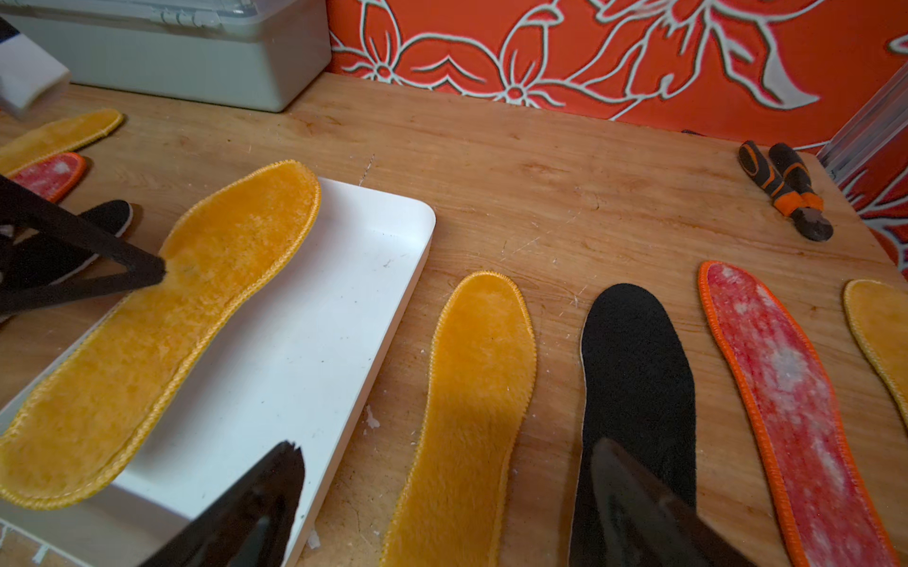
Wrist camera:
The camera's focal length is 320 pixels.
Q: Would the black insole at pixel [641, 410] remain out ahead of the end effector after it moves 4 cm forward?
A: yes
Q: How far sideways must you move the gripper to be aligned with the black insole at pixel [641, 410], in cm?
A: 13.7 to the right
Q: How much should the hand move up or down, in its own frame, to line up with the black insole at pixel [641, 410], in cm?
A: 9.0 down
